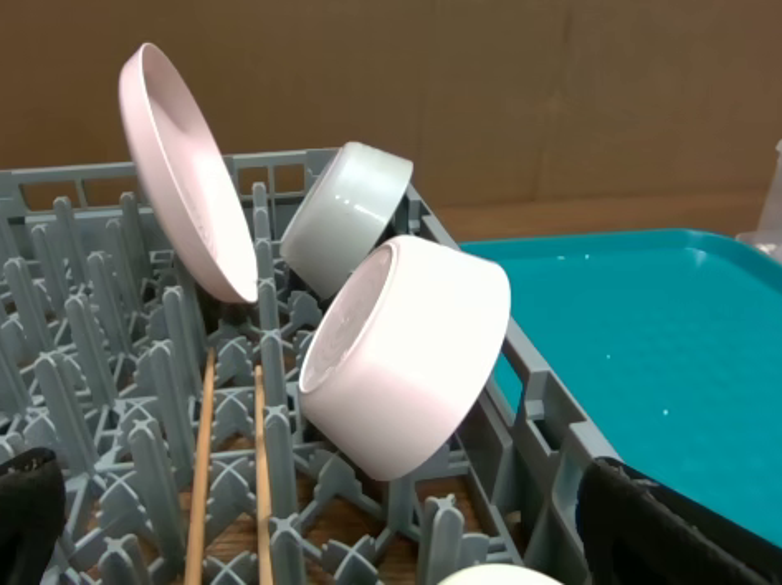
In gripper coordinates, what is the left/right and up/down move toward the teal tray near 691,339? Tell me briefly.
The gripper should go 10.7 in right and 5.2 in down.
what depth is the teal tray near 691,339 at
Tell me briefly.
15.4 in.
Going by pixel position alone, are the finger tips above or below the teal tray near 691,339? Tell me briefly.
The finger tips appear below the teal tray near 691,339 in the picture.
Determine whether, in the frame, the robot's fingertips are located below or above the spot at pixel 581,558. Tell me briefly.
The robot's fingertips appear above the spot at pixel 581,558 in the frame.
